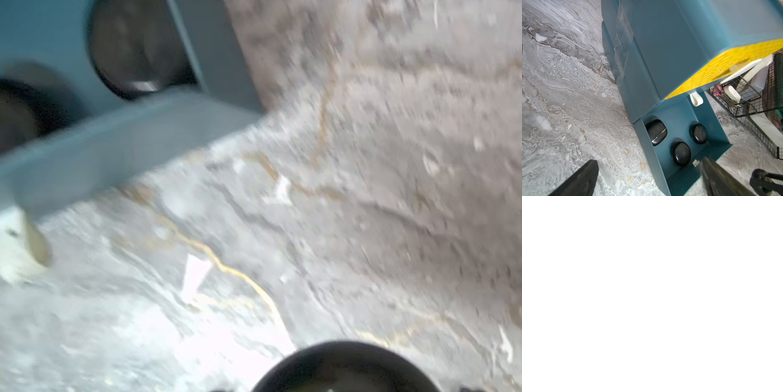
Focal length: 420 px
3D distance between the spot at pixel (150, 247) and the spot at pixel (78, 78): 74 mm
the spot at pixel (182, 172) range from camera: 185 mm
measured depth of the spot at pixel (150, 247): 191 mm
